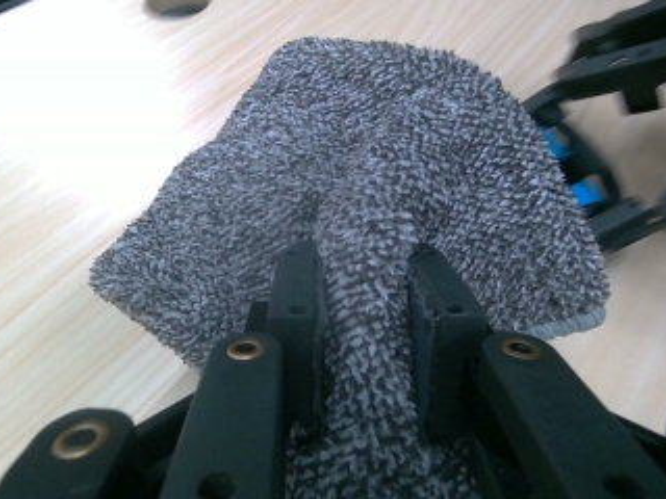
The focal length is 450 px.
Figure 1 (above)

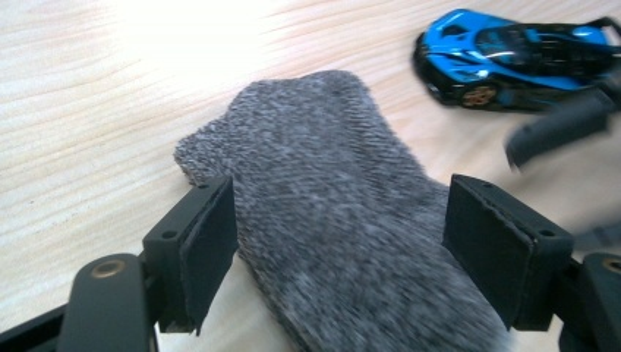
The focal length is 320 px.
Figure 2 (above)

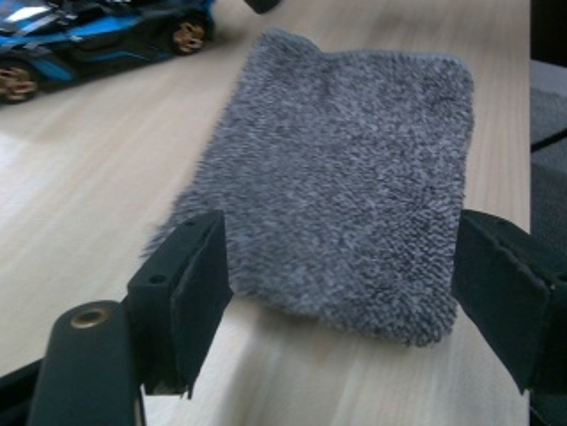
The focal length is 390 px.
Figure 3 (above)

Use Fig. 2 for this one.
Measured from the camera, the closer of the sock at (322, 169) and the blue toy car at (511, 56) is the sock.
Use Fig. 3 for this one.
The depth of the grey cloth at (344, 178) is 6.7 in.
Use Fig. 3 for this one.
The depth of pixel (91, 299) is 5.5 in.
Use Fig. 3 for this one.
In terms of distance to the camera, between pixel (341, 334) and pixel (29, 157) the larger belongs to pixel (29, 157).
